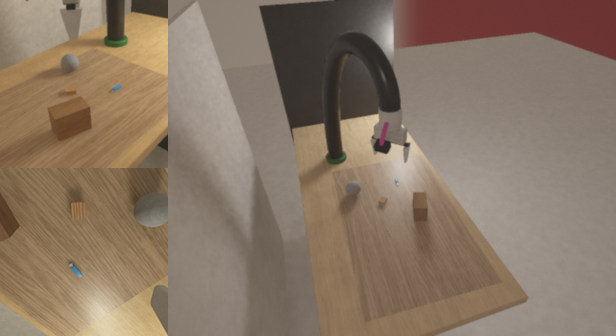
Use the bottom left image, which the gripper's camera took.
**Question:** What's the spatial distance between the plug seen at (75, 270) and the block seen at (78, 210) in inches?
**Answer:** 4.9

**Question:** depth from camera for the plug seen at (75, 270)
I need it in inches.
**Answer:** 12.3

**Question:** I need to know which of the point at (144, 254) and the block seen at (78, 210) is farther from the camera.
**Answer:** point at (144, 254)

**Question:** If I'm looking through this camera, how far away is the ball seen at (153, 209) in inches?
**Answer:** 9.2

